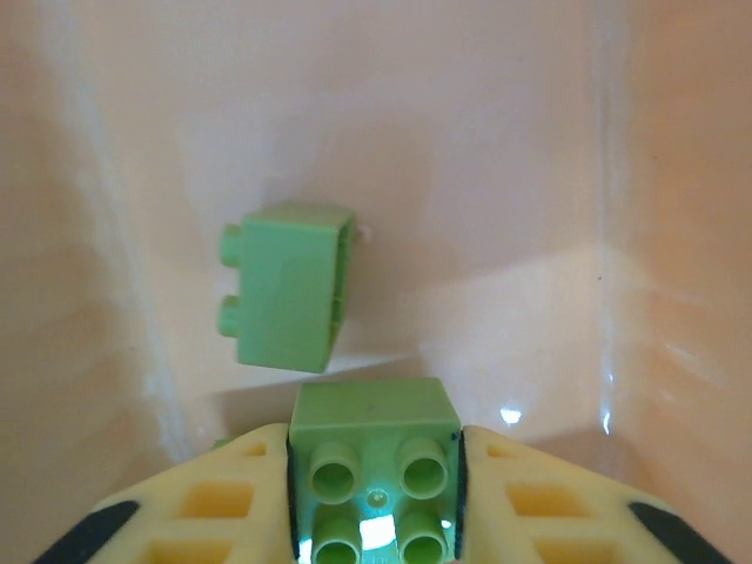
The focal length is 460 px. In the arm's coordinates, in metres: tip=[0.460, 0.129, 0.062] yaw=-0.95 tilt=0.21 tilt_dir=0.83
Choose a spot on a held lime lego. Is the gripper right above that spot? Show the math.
Held lime lego: pixel (374, 429)
Going straight down, the gripper lands at: (382, 450)
Gap right in the image: about -0.002 m
Gap up in the image: about 0.010 m
Image right, in the arm's axes = (cos(yaw), sin(yaw)) = (cos(-0.95), sin(-0.95)) = (0.582, -0.813)
Image up, in the arm's axes = (-sin(yaw), cos(yaw)) = (0.813, 0.582)
Move = gap right * image right + gap up * image up = -0.002 * (0.582, -0.813) + 0.010 * (0.813, 0.582) = (0.007, 0.007) m
Goal = tip + move = (0.460, 0.129) + (0.007, 0.007) = (0.467, 0.136) m
Length of the move = sqrt(0.007^2 + 0.007^2) = 0.010 m
Lined up (within 0.02 m)? 0.010 < 0.02, so yes
